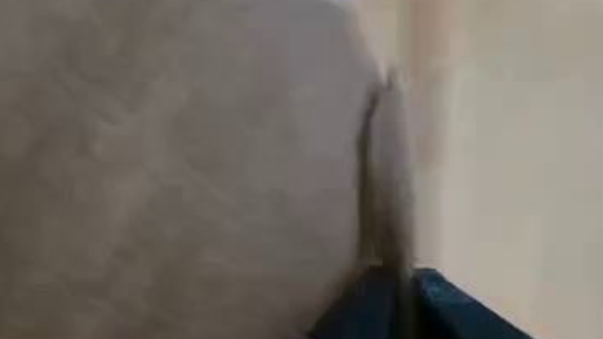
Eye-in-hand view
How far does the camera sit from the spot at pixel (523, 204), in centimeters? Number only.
16.8
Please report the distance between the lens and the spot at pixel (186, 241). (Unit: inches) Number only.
5.7
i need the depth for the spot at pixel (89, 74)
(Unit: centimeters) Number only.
16.1
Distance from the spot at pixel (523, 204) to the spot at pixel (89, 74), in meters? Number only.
0.137
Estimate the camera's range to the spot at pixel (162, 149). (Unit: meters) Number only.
0.155
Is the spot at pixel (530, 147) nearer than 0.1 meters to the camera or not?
No
